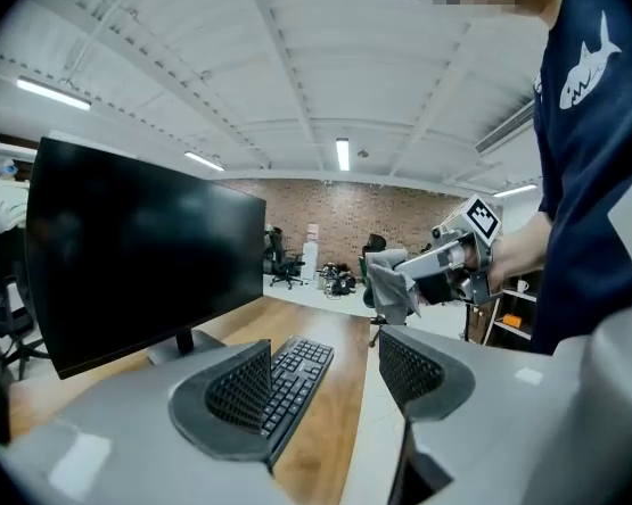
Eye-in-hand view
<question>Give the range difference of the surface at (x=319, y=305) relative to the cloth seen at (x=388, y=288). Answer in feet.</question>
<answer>8.0 ft</answer>
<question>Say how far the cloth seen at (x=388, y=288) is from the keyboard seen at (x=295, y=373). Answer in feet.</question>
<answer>1.0 ft</answer>
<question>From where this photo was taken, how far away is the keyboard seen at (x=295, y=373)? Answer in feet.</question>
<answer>1.2 ft</answer>
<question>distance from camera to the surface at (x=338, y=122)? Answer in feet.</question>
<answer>7.9 ft</answer>
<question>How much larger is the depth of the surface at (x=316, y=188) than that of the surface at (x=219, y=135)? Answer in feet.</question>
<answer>4.9 ft</answer>
